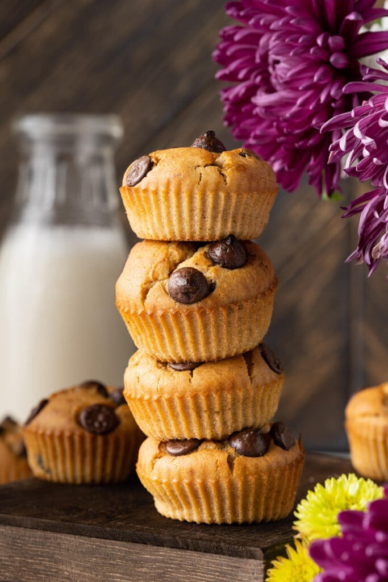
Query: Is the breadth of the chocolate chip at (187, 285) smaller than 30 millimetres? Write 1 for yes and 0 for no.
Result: 1
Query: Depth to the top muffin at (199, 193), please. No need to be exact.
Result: 523 millimetres.
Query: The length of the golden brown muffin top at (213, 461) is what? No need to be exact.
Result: 72 millimetres.
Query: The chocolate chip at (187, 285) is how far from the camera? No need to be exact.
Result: 516 millimetres.
